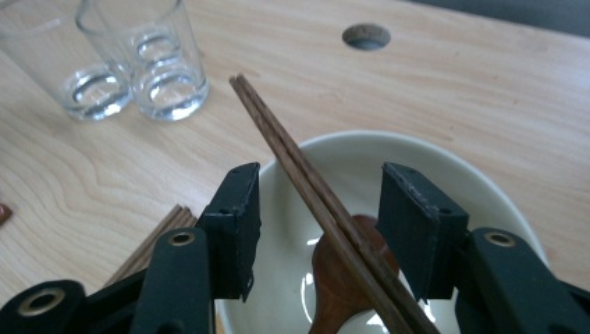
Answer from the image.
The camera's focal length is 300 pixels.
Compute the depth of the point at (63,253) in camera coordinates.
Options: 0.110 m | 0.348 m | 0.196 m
0.196 m
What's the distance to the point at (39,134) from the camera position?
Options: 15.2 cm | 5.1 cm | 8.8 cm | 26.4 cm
26.4 cm
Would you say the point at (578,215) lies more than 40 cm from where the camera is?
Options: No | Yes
No
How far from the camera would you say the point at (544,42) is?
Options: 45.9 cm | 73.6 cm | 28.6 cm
28.6 cm
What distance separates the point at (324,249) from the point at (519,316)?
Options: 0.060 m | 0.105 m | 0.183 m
0.105 m
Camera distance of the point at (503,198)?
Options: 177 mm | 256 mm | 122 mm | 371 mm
122 mm
